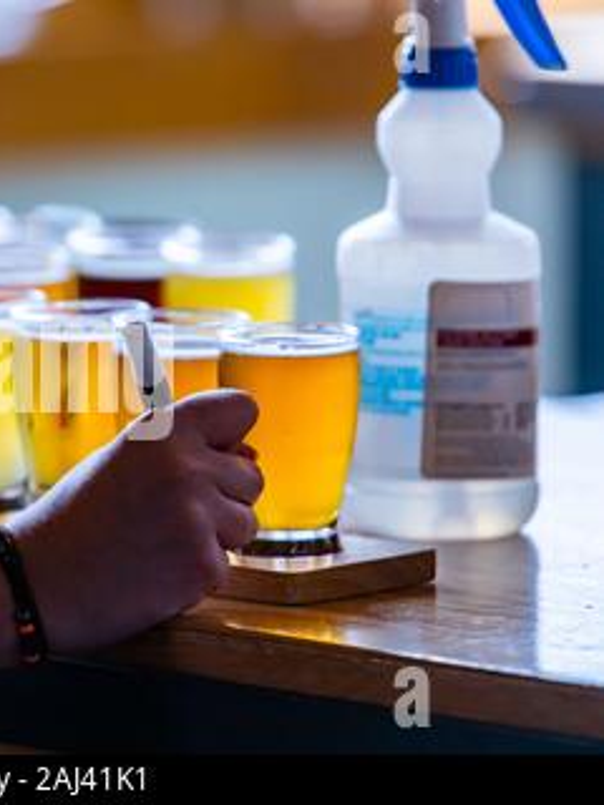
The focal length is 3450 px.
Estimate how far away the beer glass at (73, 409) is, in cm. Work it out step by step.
Edges: (48, 302), (48, 489)
Actual size ≈ 8.3 cm
Size in the image = 489 - 302 = 187 px
Depth = focal length * actual size / size in the image = 3450 * 8.3 / 187 = 153.1 cm
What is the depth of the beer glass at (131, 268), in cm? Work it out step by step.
Edges: (72, 232), (195, 231)
Actual size ≈ 6.0 cm
Size in the image = sqrt((195 - 72)^2 + (232 - 231)^2) = 123 px
Depth = focal length * actual size / size in the image = 3450 * 6.0 / 123 = 168.3 cm
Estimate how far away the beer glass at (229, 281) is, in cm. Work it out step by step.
Edges: (165, 275), (295, 275)
Actual size ≈ 6.3 cm
Size in the image = 295 - 165 = 130 px
Depth = focal length * actual size / size in the image = 3450 * 6.3 / 130 = 167.2 cm
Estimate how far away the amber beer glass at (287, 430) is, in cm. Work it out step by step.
Edges: (288, 324), (288, 557)
Actual size ≈ 9.9 cm
Size in the image = 557 - 324 = 233 px
Depth = focal length * actual size / size in the image = 3450 * 9.9 / 233 = 146.6 cm
